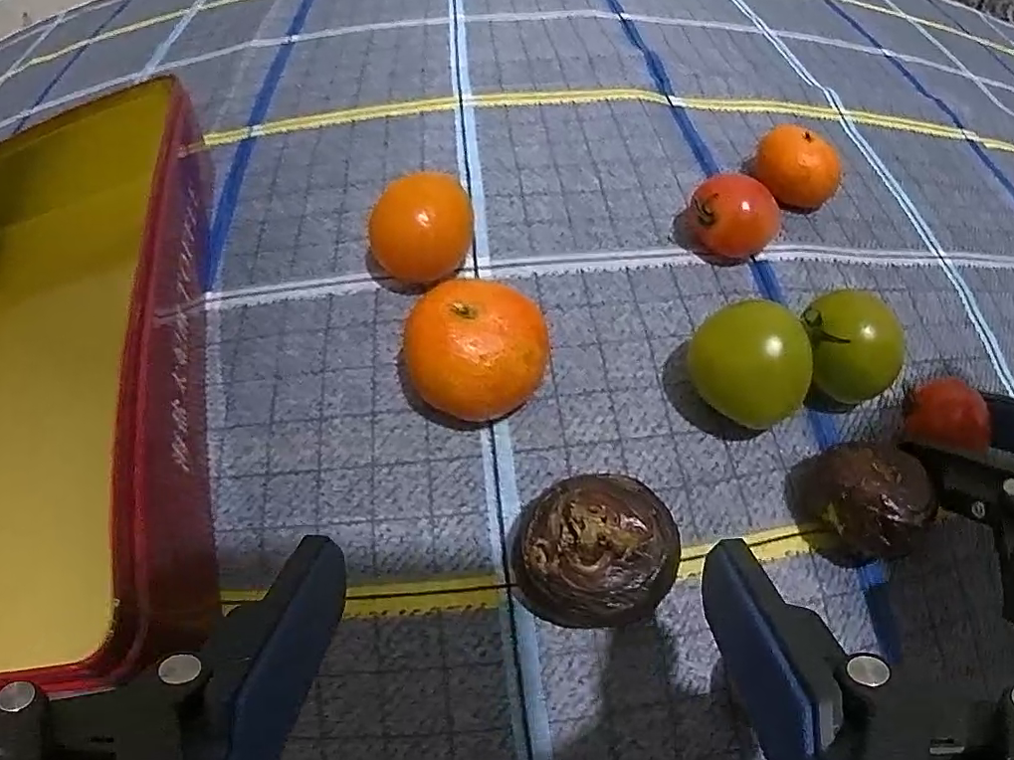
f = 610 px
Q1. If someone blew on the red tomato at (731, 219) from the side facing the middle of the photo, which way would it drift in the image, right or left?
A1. Right.

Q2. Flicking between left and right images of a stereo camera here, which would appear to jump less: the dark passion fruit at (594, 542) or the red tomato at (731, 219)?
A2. The red tomato.

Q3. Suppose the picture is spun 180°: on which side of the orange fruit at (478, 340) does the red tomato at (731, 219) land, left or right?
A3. Left.

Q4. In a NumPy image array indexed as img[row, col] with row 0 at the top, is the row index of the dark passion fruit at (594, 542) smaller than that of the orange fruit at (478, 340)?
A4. No.

